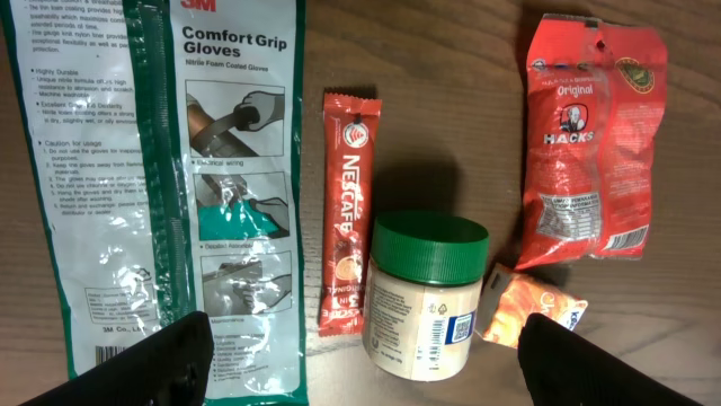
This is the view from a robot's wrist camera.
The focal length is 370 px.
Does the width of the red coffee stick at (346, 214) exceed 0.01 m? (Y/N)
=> Y
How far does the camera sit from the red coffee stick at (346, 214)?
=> 22.2 cm
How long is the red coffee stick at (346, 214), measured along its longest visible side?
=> 15.7 cm
